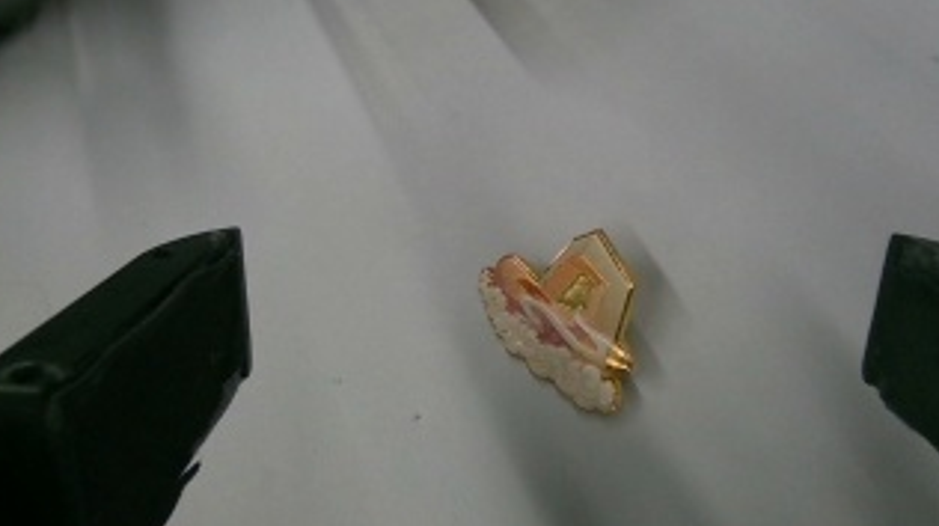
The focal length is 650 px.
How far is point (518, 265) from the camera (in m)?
0.13
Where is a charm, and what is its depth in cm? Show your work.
Position in the image: (557, 313)
Edges: (550, 265), (593, 407)
Size in pixels = √((593 - 550)² + (407 - 265)²) = 148 px
Actual size ≈ 2.7 cm
Depth = focal length × actual size / size in pixels = 650 × 2.7 / 148 = 11.9 cm
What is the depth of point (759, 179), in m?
0.13
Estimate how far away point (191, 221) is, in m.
0.19
